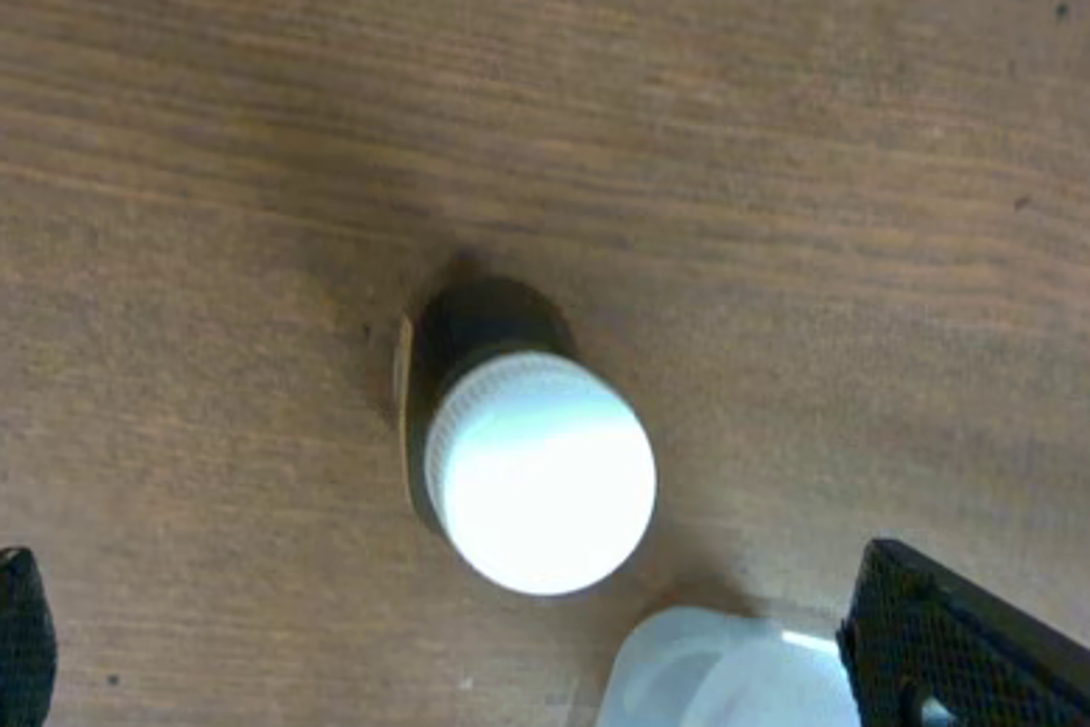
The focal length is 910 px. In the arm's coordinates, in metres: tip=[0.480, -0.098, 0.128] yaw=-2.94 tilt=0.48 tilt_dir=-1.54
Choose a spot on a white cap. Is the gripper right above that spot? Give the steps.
White cap: pixel (538, 471)
Going straight down, the gripper lands at: (434, 533)
Error right in the picture: about 0.013 m
Error up in the picture: about 0.009 m
Picture right, in the arm's axes = (cos(yaw), sin(yaw)) = (cos(-2.94), sin(-2.94)) = (-0.980, -0.200)
Picture up, in the arm's axes = (-sin(yaw), cos(yaw)) = (0.200, -0.980)
Move = error right * picture right + error up * picture up = 0.013 * (-0.980, -0.200) + 0.009 * (0.200, -0.980) = (-0.011, -0.011) m
New position = tip + move = (0.480, -0.098) + (-0.011, -0.011) = (0.469, -0.109) m
Distance to move = sqrt((-0.011)^2 + (-0.011)^2) = 0.016 m
Lined up (within 0.02 m)? 0.016 < 0.02, so yes
